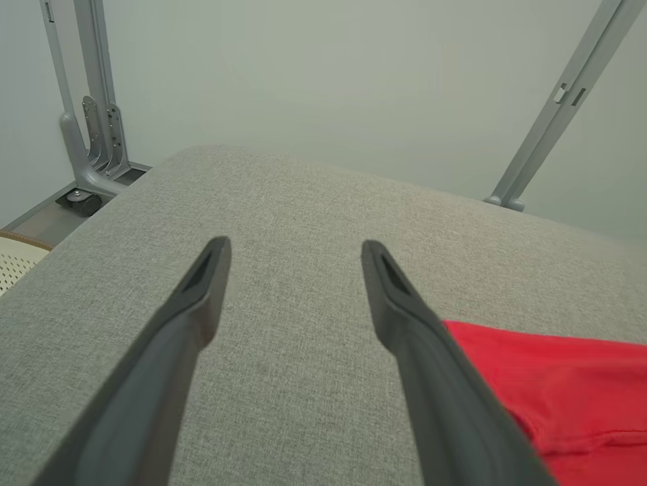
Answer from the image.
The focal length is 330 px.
Operator: How far do you reckon the garment seen at (597, 391) is from the pale wall seen at (327, 67)?
Robot: 645 mm
Operator: distance from camera to the garment seen at (597, 391)?
Robot: 256 mm
Operator: Need depth of the surface at (499, 35) from the camera.
Robot: 607 mm
Operator: Not the pixel distance, the real one: how far is the surface at (614, 115) from the surface at (473, 23)?
Robot: 336 mm
Operator: Give me the depth of the surface at (614, 115).
Robot: 671 mm
Operator: How far away from the viewer does the pale wall seen at (327, 67) sit?
Robot: 661 mm
Operator: The surface at (518, 49) or the surface at (571, 238): which one is farther away from the camera?
Robot: the surface at (518, 49)
Operator: how far the surface at (499, 35) from the surface at (544, 308)
Robot: 535 mm
